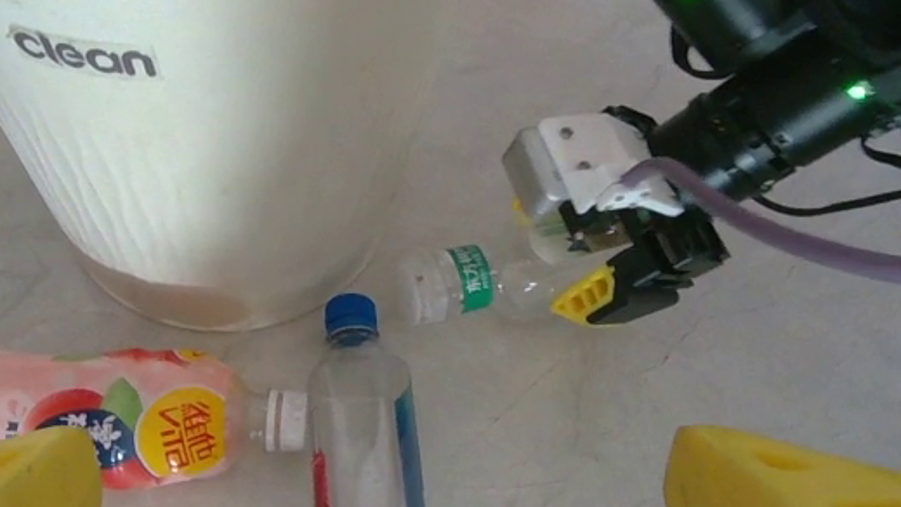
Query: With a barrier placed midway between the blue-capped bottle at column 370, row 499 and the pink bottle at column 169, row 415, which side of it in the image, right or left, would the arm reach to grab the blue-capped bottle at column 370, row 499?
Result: Right.
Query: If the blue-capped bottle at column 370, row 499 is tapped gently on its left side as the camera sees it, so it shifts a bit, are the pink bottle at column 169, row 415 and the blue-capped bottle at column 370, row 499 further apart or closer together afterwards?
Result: Further apart.
